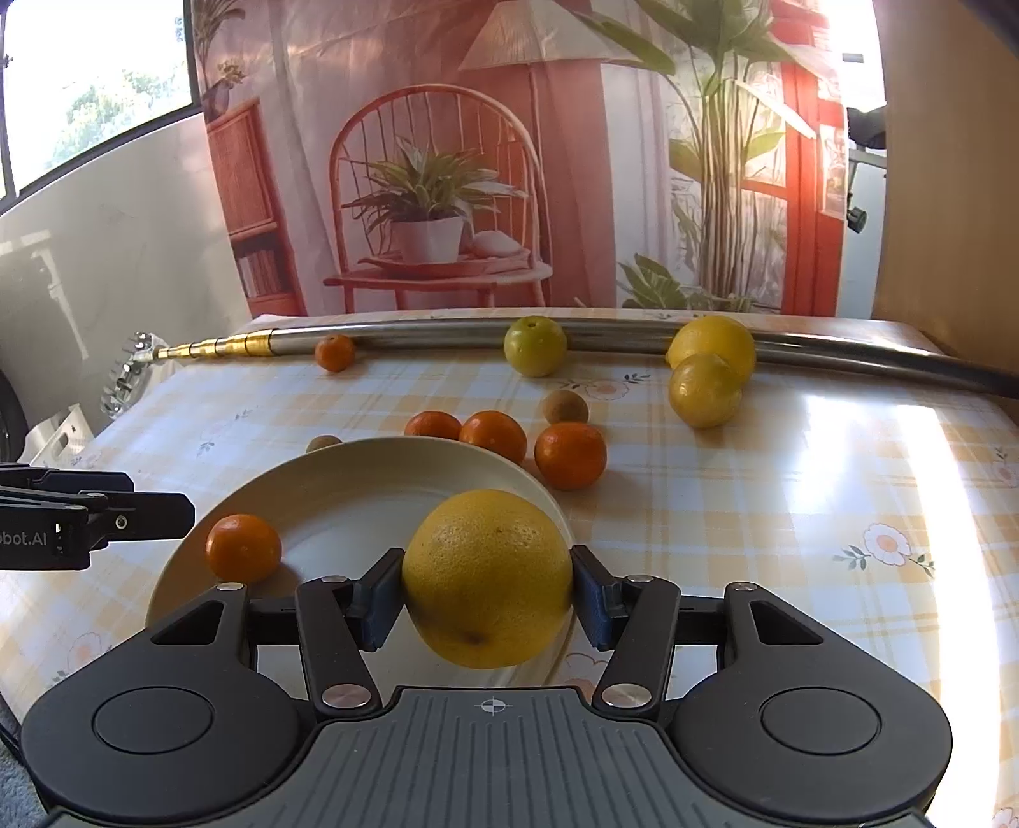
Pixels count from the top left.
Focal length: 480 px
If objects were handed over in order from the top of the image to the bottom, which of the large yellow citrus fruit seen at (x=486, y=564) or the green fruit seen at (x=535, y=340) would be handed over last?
The large yellow citrus fruit
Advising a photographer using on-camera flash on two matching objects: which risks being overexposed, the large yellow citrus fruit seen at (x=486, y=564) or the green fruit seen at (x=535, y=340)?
The large yellow citrus fruit
